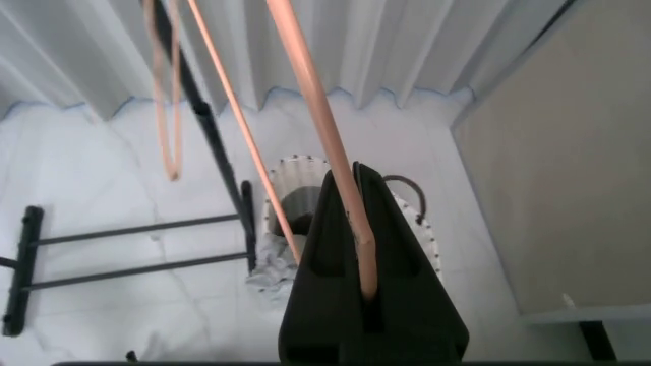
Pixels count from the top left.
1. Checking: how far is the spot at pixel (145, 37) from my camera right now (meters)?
1.050 m.
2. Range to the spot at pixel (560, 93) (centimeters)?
94.4 cm.
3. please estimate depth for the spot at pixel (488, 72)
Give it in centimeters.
137.3 cm.
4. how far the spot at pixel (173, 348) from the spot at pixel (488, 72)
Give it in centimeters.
156.2 cm.
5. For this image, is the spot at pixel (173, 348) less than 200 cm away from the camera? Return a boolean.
True
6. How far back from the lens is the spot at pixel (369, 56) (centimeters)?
115.7 cm.
